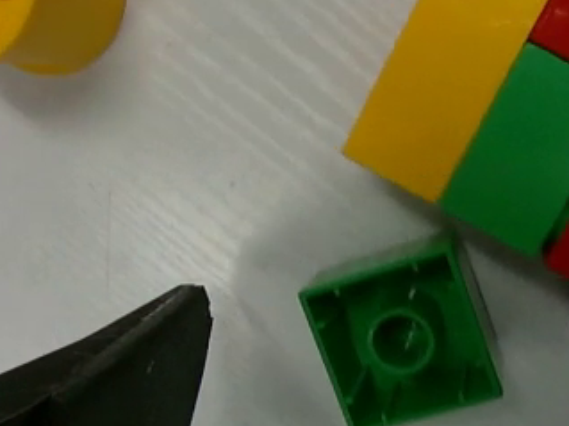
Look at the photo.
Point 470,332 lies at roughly 13.2 centimetres from the camera.
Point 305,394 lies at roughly 16.4 centimetres from the camera.
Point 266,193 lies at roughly 15.9 centimetres from the camera.
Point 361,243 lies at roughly 15.4 centimetres from the camera.
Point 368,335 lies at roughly 13.6 centimetres from the camera.
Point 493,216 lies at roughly 11.5 centimetres from the camera.
